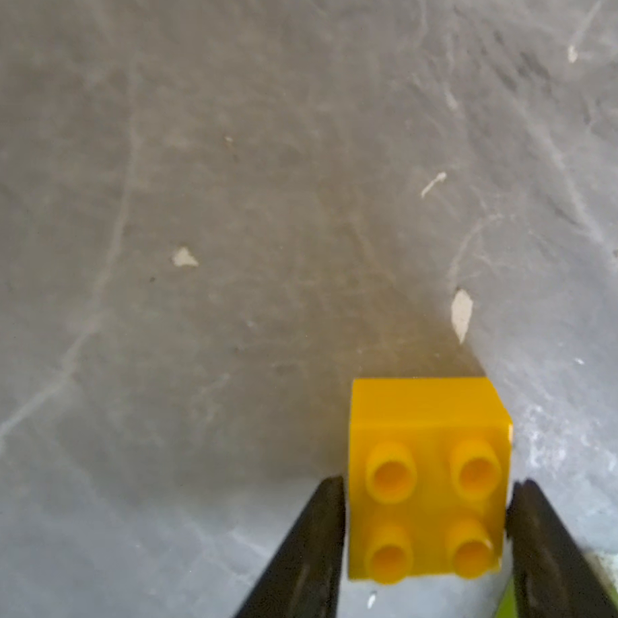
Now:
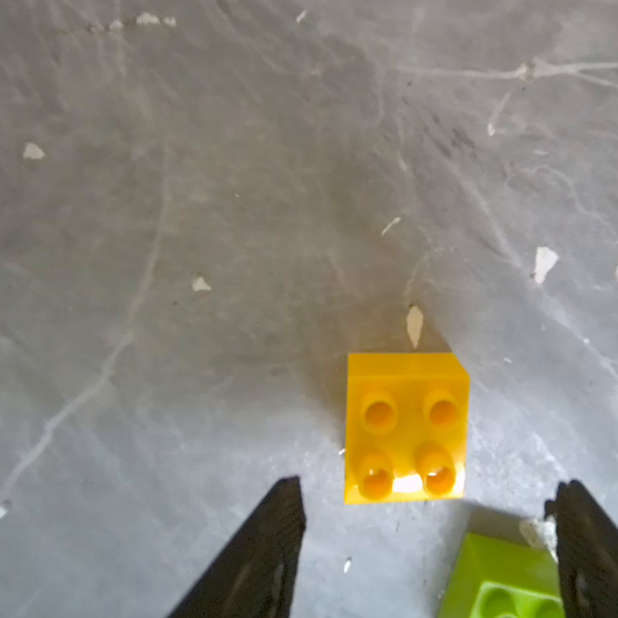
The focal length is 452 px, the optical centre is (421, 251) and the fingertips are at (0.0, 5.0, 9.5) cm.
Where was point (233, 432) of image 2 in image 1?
[231, 443]
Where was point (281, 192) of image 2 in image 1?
[288, 137]
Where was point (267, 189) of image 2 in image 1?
[269, 132]
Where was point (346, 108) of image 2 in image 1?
[376, 20]
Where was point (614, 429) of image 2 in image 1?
out of view
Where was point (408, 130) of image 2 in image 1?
[460, 53]
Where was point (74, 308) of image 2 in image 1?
[21, 286]
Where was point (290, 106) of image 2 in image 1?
[299, 16]
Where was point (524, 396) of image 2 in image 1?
[596, 405]
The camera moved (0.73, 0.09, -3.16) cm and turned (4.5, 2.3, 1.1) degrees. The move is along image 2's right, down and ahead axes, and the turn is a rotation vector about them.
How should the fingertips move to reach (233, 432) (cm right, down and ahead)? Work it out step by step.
Same point in image 1: (231, 443)
Lens distortion: small
Without the rotation = (231, 443) rotated by (-4.5, -2.3, -1.1) degrees = (206, 495)
Disparity in y = 495 - 432 = 63 px
Pixels from centre = 495 - 251 = 244 px
Depth = (focal length * move down - pixels from centre * move ahead) / disparity = (452 * 0.09 - 244 * (-3.16)) / 63 = (40.68 - (-771.04)) / 63 = 811.72 / 63 = 12.9 cm
Right of the camera ~ -5.4 cm
Down from the camera ~ 4.9 cm
From the fingertips = (right, down, depth) - fingertips = (-5.4, 4.9, 12.9) - (0.0, 5.0, 9.5) = (-5.4, -0.1, 3.4) cm
Would closing now pinch that exact spot? no
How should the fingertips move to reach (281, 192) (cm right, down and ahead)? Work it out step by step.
Same point in image 1: (288, 137)
Lens distortion: small
Without the rotation = (288, 137) rotated by (-4.5, -2.3, -1.1) degrees = (269, 176)
Disparity in y = 176 - 192 = -16 px
Pixels from centre = 176 - 251 = -75 px
Depth = (focal length * move down - pixels from centre * move ahead) / disparity = (452 * 0.09 - (-75) * (-3.16)) / (-16) = (40.68 - 237) / (-16) = -196.32 / (-16) = 12.3 cm
Right of the camera = (x - centre x) * depth / focal length = (281 - 421) * 12.3 / 452 = -3.8 cm
Down from the camera = (y - centre y) * depth / focal length = (192 - 251) * 12.3 / 452 = -1.6 cm
From the fingertips = (right, down, depth) - fingertips = (-3.8, -1.6, 12.3) - (0.0, 5.0, 9.5) = (-3.8, -6.6, 2.8) cm
Would closing now pinch that exact spot? no
